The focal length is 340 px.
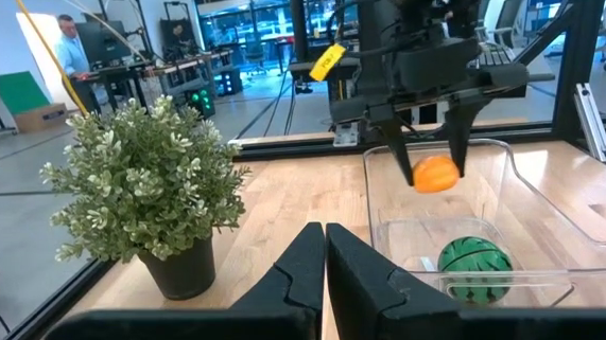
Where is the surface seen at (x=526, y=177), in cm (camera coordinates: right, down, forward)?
(35.4, 1.2, 54.8)

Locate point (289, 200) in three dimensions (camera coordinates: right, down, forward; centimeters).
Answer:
(-2.3, 5.2, 57.7)

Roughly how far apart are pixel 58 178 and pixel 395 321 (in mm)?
345

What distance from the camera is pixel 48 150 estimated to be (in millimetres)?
4395

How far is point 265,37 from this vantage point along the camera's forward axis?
4779mm

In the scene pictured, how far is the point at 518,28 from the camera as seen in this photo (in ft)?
14.34

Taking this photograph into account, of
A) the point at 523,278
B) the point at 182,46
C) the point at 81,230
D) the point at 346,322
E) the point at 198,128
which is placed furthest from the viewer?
the point at 182,46

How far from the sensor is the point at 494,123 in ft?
2.52

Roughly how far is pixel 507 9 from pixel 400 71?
16.726 feet

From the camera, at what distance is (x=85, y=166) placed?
0.29 meters

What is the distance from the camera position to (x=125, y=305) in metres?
0.38

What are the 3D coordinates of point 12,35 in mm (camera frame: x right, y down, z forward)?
(-4064, -1883, 4716)

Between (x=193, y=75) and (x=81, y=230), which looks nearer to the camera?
(x=81, y=230)

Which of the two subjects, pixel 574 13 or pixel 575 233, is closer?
pixel 575 233

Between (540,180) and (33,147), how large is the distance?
5.83m

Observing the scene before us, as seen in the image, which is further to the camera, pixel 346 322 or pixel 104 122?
pixel 104 122

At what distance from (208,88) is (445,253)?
16.540 ft

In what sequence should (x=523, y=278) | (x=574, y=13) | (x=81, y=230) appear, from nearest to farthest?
(x=523, y=278) < (x=81, y=230) < (x=574, y=13)

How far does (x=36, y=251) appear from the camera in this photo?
211.3cm

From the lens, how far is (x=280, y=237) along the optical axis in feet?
1.56

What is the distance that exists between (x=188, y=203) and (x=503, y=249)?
0.35 meters

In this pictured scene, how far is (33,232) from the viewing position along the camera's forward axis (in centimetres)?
235.0

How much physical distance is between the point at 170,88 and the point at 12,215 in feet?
8.32
